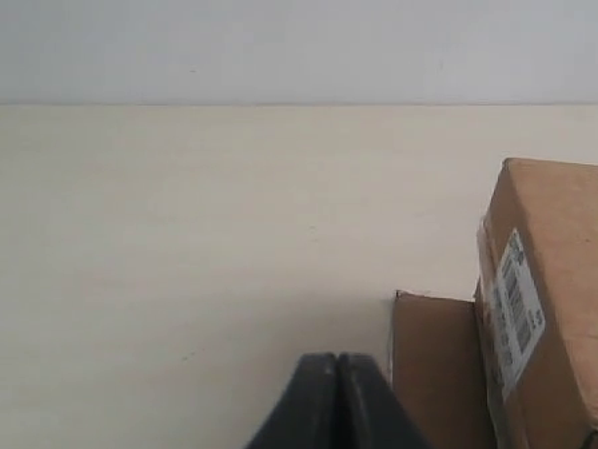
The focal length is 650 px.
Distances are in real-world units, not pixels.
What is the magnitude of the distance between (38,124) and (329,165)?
26.8 centimetres

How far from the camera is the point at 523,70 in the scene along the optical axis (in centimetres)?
67.3

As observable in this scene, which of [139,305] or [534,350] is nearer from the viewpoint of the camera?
[534,350]

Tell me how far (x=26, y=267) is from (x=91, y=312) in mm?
67

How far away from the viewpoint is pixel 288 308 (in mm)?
413

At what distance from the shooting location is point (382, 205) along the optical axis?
1.697ft

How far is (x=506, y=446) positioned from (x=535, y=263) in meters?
0.083

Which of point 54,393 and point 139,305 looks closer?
point 54,393

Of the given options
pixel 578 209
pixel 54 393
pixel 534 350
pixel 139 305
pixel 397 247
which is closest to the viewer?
pixel 534 350

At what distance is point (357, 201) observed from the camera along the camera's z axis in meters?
0.520

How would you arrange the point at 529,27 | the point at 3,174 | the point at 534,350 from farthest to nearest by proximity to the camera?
the point at 529,27 > the point at 3,174 > the point at 534,350

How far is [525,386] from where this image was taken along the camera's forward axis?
26.5 centimetres

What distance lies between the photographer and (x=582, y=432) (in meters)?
0.215

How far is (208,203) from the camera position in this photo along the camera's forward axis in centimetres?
51.2

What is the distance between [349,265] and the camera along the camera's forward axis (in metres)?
0.451

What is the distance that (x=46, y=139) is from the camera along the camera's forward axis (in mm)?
592

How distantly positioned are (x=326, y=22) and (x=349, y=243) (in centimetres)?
25.7

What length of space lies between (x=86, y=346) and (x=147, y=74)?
1.101ft

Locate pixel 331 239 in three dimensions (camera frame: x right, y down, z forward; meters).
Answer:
(0.024, 0.011, 0.476)

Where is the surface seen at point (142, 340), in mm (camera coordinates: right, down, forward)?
(-90, 67, 387)

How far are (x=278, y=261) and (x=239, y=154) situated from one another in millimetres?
157

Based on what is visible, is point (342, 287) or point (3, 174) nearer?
point (342, 287)

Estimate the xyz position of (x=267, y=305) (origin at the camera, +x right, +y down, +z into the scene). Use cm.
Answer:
(-2.0, 5.1, 41.5)
